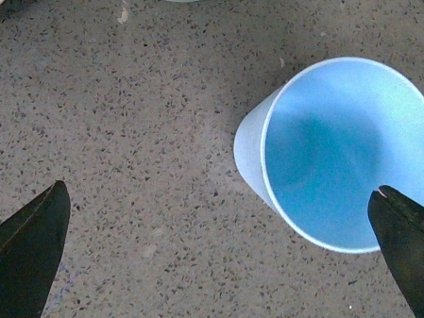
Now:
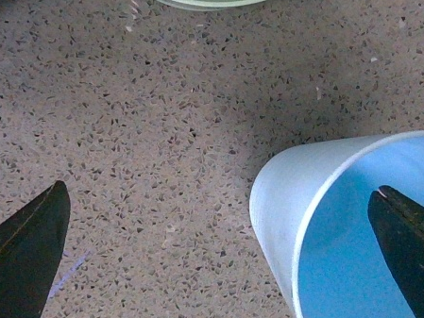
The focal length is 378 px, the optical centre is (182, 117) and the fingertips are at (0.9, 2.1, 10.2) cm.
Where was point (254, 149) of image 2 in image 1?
[234, 109]
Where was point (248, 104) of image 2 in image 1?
[227, 73]
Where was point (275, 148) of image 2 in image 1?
[251, 107]
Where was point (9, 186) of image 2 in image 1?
[40, 148]
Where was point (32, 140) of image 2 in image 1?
[56, 110]
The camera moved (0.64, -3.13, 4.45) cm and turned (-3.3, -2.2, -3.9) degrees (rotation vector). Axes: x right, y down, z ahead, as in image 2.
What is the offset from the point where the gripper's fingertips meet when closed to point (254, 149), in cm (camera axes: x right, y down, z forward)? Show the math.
In image 1: (234, 109)
Lens distortion: small
Without the rotation = (234, 109) rotated by (3.3, 2.2, 3.9) degrees = (250, 91)
Parallax in y = 91 - 149 = -58 px
Pixels from centre = 91 - 117 = -26 px
Depth = (focal length * move down - pixels from centre * move ahead) / parallax = (378 * (-3.13) - (-26) * 4.45) / (-58) = (-1183.14 - (-115.7)) / (-58) = -1067.44 / (-58) = 18.4 cm
Right of the camera = (x - centre x) * depth / focal length = (254 - 182) * 18.4 / 378 = 3.5 cm
Down from the camera = (y - centre y) * depth / focal length = (149 - 117) * 18.4 / 378 = 1.6 cm
Offset = (right, down, depth) - fingertips = (3.5, 1.6, 18.4) - (0.9, 2.1, 10.2) = (2.6, -0.5, 8.2) cm
Between the fingers? no
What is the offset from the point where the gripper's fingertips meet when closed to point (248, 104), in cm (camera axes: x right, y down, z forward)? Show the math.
In image 1: (227, 73)
Lens distortion: small
Without the rotation = (227, 73) rotated by (3.3, 2.2, 3.9) degrees = (246, 54)
Parallax in y = 54 - 104 = -50 px
Pixels from centre = 54 - 117 = -63 px
Depth = (focal length * move down - pixels from centre * move ahead) / parallax = (378 * (-3.13) - (-63) * 4.45) / (-50) = (-1183.14 - (-280.35)) / (-50) = -902.79 / (-50) = 18.1 cm
Right of the camera = (x - centre x) * depth / focal length = (248 - 182) * 18.1 / 378 = 3.2 cm
Down from the camera = (y - centre y) * depth / focal length = (104 - 117) * 18.1 / 378 = -0.6 cm
Offset = (right, down, depth) - fingertips = (3.2, -0.6, 18.1) - (0.9, 2.1, 10.2) = (2.3, -2.7, 7.9) cm
Between the fingers? no
